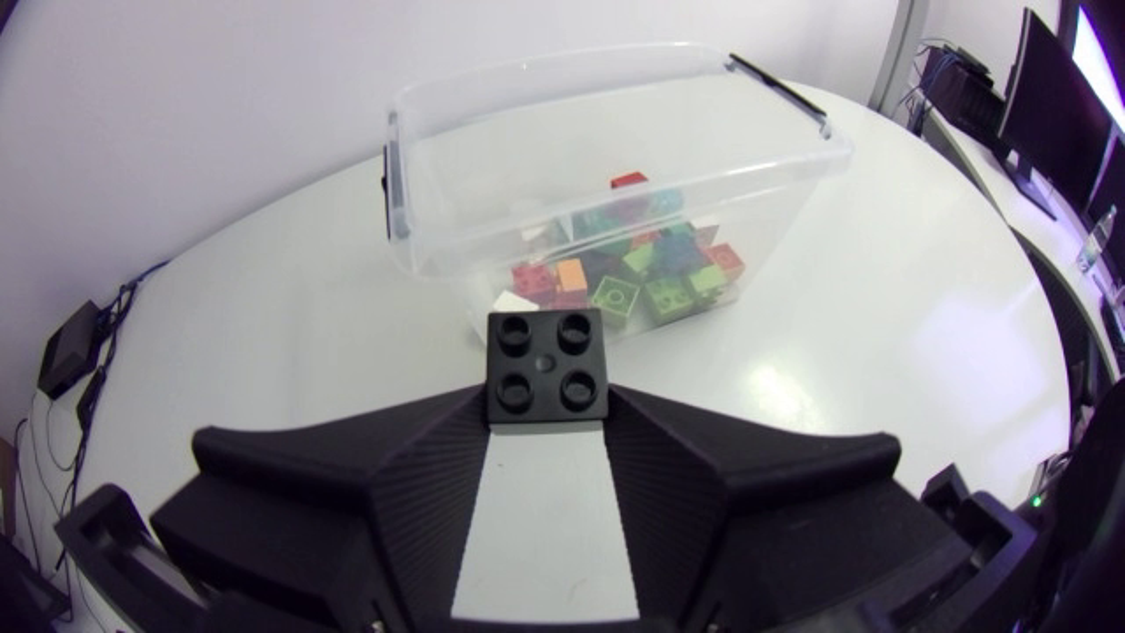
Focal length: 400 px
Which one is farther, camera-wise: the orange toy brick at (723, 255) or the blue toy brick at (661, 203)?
orange toy brick
